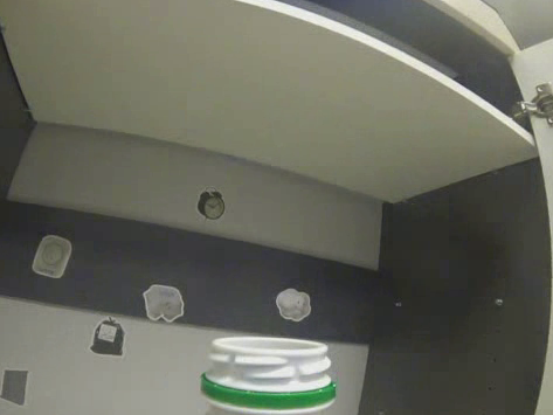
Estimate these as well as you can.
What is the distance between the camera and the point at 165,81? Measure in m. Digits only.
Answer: 0.317
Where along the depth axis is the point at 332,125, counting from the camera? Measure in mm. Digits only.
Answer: 362
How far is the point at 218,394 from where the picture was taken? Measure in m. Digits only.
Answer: 0.082
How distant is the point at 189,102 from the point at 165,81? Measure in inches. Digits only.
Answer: 1.6
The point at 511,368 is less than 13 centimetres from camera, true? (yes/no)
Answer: no
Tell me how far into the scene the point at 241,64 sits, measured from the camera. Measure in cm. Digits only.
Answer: 29.0
